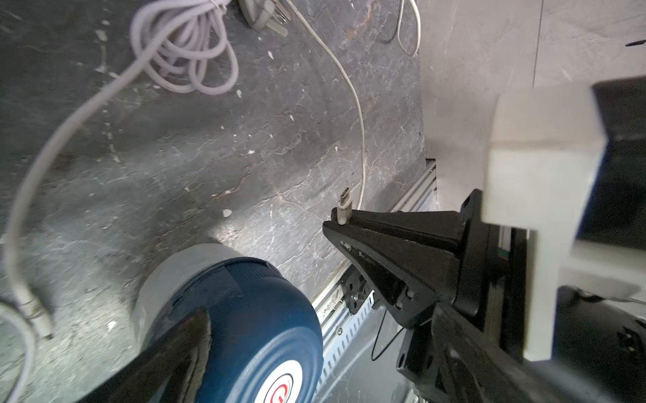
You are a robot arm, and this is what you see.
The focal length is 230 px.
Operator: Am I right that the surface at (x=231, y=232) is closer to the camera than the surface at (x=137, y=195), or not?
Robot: nope
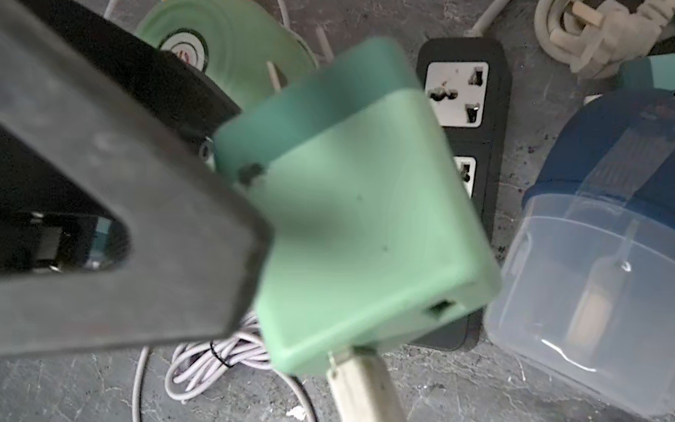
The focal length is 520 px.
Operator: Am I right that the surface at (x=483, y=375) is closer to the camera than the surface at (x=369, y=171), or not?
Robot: nope
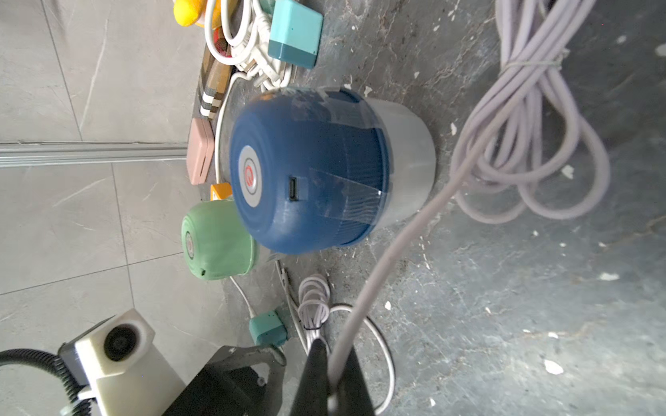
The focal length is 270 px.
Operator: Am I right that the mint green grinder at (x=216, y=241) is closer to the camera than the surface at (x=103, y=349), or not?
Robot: nope
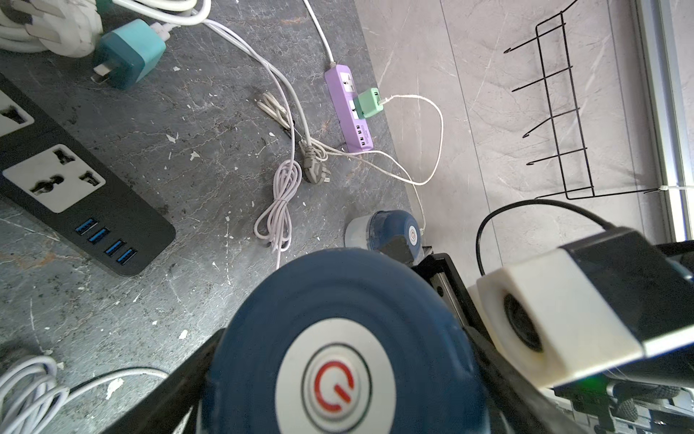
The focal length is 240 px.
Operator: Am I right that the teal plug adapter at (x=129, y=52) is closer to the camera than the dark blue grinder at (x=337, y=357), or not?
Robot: nope
